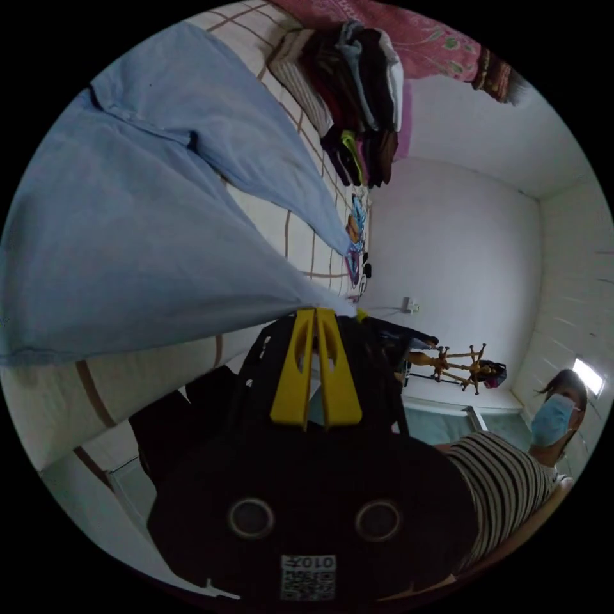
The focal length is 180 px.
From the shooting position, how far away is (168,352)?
0.186 metres

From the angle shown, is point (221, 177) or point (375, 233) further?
point (375, 233)

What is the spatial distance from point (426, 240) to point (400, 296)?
0.717 metres

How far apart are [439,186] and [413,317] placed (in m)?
1.594

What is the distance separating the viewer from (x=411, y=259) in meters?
1.767

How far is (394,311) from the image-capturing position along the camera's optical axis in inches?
77.02

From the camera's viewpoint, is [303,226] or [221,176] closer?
[221,176]

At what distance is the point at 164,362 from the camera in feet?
0.592

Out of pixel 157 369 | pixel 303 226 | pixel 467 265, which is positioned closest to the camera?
pixel 157 369

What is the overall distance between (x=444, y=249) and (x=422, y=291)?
1.783 feet

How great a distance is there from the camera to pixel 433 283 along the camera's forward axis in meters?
1.713

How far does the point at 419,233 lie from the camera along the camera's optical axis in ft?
5.450

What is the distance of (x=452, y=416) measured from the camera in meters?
1.629

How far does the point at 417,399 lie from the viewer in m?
1.868

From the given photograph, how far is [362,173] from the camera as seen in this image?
2.144ft

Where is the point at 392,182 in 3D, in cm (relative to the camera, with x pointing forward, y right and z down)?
(161.8, 95.2, -151.2)

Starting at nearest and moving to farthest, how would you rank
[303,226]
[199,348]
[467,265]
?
[199,348] < [303,226] < [467,265]

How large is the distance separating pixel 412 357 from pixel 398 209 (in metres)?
1.604

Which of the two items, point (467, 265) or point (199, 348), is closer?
point (199, 348)

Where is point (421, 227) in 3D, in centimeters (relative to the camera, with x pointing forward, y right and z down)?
(163.6, 124.4, -95.7)

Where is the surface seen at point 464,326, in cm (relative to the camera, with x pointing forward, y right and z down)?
(162.8, 179.3, 15.3)

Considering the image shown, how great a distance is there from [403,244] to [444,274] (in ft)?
1.885

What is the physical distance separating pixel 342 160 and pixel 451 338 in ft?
6.939
